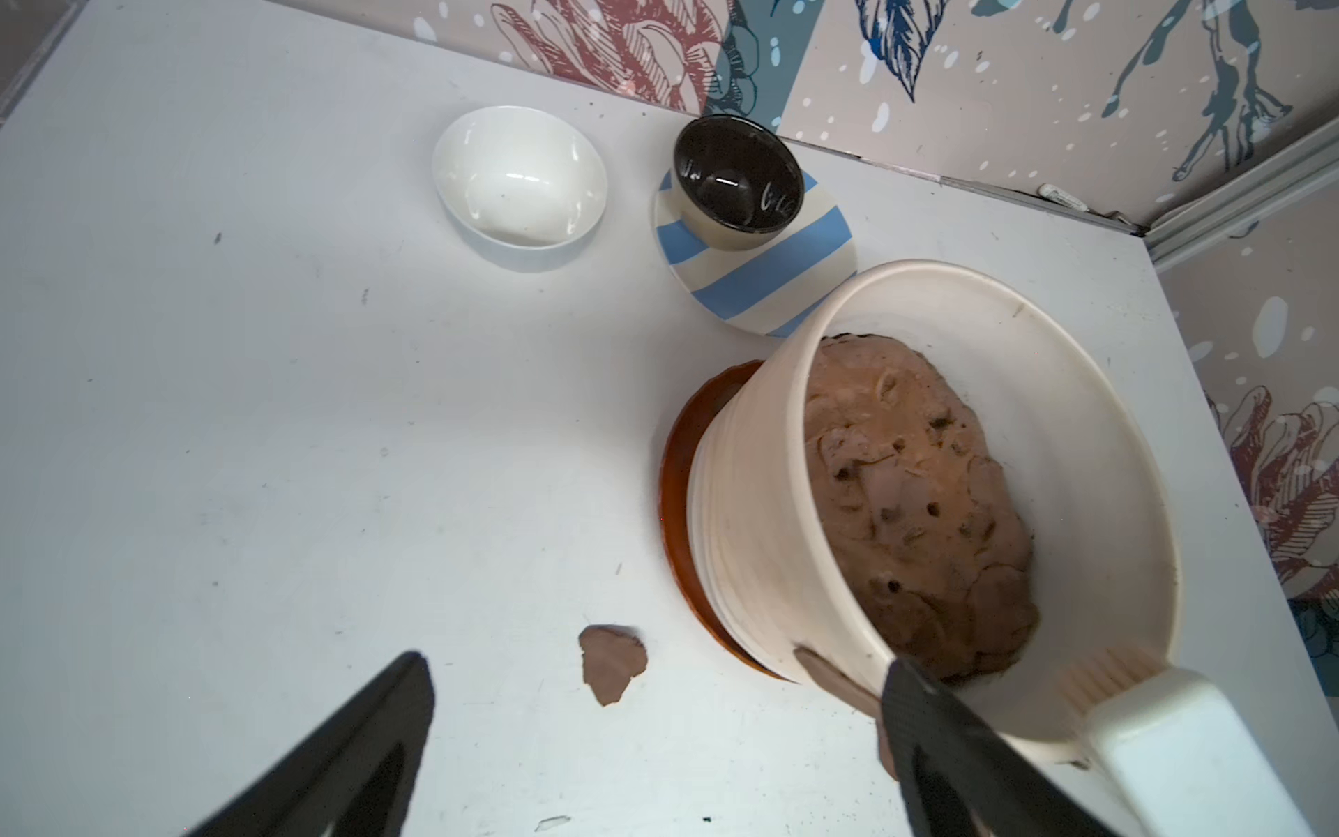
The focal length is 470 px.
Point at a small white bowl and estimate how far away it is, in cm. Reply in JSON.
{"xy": [518, 169], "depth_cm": 36.7}
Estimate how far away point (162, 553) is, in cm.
26.0
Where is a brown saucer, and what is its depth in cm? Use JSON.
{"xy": [681, 463], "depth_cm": 33.5}
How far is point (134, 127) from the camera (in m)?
0.336
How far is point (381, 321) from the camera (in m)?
0.333
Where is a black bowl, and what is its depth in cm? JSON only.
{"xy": [736, 169], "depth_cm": 41.4}
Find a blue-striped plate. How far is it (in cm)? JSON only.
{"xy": [764, 286], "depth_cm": 42.5}
